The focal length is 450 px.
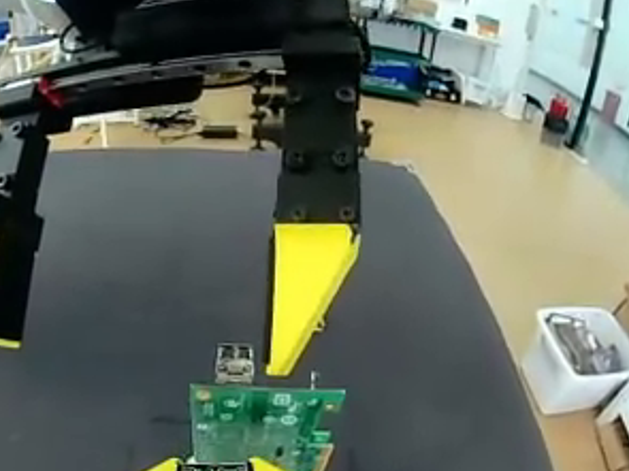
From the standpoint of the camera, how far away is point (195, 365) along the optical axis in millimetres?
352

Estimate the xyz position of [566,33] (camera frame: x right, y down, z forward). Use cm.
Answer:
(259.8, -209.1, 370.6)

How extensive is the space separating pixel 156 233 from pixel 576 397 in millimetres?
1371

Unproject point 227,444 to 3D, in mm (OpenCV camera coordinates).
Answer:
(-39, 98, 193)

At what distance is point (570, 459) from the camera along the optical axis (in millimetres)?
1122

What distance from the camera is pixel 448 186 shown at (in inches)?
97.04

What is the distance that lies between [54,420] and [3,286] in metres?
0.228

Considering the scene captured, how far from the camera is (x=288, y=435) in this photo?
7.63 inches

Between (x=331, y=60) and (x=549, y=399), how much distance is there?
146.6 cm

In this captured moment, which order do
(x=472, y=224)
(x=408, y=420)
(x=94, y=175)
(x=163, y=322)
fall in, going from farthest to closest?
1. (x=472, y=224)
2. (x=94, y=175)
3. (x=163, y=322)
4. (x=408, y=420)

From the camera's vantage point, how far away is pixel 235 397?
175 millimetres

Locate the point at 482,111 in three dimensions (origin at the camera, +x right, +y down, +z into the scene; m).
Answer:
(1.617, -1.193, 3.973)

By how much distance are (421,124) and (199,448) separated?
3.332 metres

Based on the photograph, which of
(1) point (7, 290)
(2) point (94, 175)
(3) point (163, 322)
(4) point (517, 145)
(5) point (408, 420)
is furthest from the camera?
(4) point (517, 145)

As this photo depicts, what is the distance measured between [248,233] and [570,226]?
243.4 cm

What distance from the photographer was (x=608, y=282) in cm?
197.2

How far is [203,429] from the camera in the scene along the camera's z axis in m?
0.186

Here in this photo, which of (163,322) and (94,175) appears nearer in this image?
(163,322)

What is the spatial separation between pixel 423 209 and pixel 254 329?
1.120 feet

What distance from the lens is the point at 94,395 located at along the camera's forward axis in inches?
12.15

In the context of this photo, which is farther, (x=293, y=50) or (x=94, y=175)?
(x=94, y=175)

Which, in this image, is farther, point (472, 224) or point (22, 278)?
point (472, 224)

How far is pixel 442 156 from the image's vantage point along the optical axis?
2813 mm
